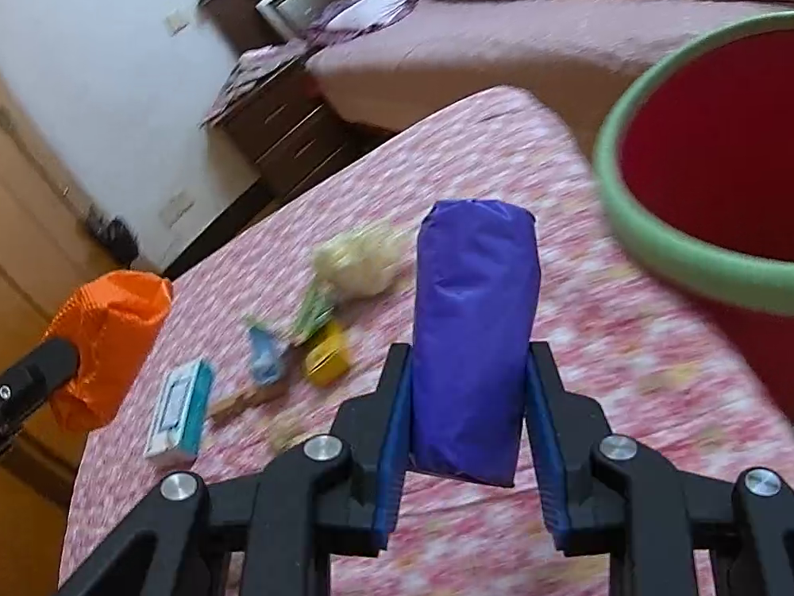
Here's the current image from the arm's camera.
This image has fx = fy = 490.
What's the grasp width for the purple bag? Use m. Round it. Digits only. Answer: 0.03
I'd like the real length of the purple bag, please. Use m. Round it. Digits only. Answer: 0.07
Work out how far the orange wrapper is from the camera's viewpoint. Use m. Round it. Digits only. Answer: 0.14
